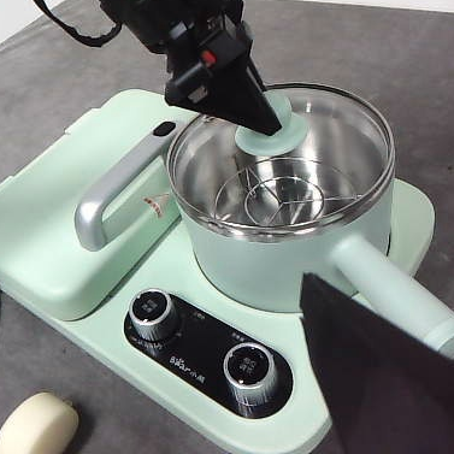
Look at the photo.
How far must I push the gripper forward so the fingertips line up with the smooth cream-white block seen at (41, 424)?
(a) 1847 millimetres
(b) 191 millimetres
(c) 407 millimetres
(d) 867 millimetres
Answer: b
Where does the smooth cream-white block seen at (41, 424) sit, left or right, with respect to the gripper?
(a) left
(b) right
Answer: a
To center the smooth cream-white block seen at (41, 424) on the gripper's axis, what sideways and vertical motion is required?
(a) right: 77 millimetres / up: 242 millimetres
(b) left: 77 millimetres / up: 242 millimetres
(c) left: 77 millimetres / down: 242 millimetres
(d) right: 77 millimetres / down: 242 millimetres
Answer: c
